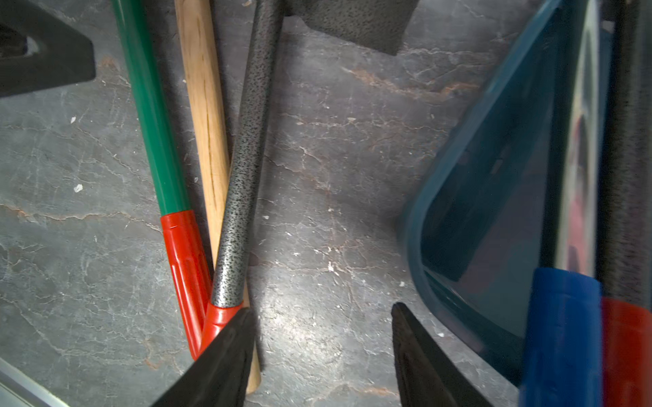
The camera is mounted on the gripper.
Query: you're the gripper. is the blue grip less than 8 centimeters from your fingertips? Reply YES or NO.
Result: NO
